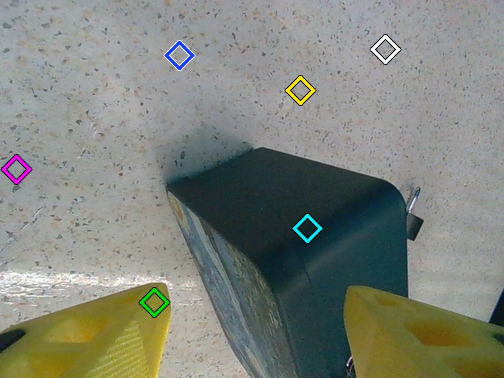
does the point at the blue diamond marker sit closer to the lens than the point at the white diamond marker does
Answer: Yep.
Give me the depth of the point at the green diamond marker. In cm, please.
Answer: 8.1
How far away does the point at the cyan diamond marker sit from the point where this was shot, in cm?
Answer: 12.2
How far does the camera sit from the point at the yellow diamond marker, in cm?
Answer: 24.1
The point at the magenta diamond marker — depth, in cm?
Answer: 16.4
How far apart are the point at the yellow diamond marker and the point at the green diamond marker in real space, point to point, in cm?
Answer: 20.3
